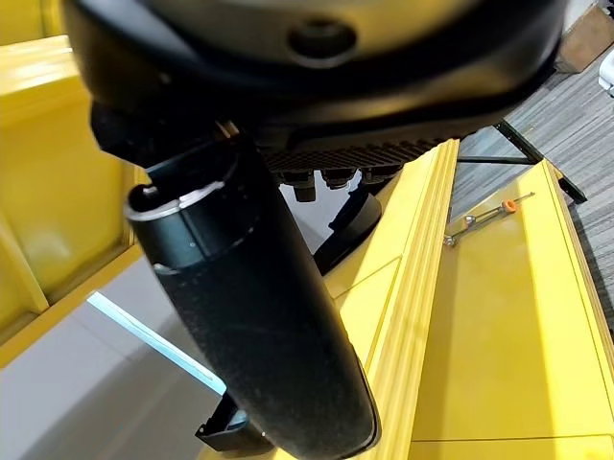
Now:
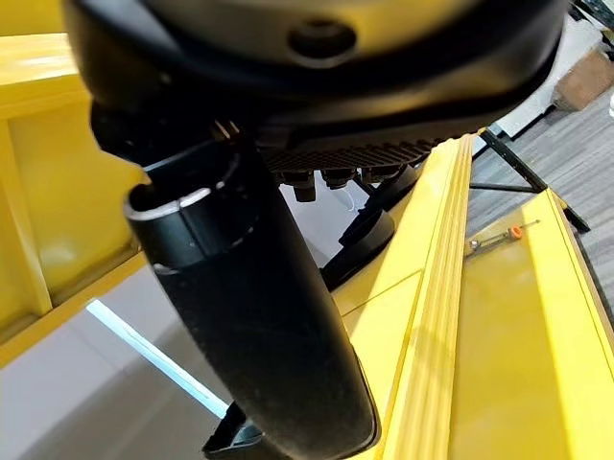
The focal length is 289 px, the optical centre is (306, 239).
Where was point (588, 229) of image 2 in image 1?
[584, 199]
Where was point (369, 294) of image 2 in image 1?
[354, 280]
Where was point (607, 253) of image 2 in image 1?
[603, 223]
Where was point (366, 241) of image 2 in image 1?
[353, 227]
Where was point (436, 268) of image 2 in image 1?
[415, 254]
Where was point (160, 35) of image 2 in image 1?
on the gripper
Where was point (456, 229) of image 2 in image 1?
[440, 211]
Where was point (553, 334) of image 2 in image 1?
[541, 309]
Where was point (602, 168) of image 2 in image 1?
[601, 134]
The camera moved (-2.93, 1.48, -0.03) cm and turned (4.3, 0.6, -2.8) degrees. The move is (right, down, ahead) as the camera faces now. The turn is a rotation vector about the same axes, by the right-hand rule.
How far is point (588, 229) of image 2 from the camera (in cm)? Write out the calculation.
Match in image 1: (584, 199)
Lens distortion: small
Without the rotation = (584, 199) rotated by (-4.3, -0.6, 2.8) degrees = (578, 234)
Parallax in x = 578 - 588 = -10 px
Pixels from centre = 578 - 306 = 272 px
Depth = (focal length * move right - pixels from centre * move ahead) / parallax = (289 * (-2.93) - 272 * (-0.03)) / (-10) = (-846.77 - (-8.16)) / (-10) = -838.61 / (-10) = 83.9 cm
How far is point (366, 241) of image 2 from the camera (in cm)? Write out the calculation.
Match in image 1: (353, 227)
Lens distortion: small
Without the rotation = (353, 227) rotated by (-4.3, -0.6, 2.8) degrees = (350, 251)
Parallax in x = 350 - 366 = -16 px
Pixels from centre = 350 - 306 = 44 px
Depth = (focal length * move right - pixels from centre * move ahead) / parallax = (289 * (-2.93) - 44 * (-0.03)) / (-16) = (-846.77 - (-1.32)) / (-16) = -845.45 / (-16) = 52.8 cm
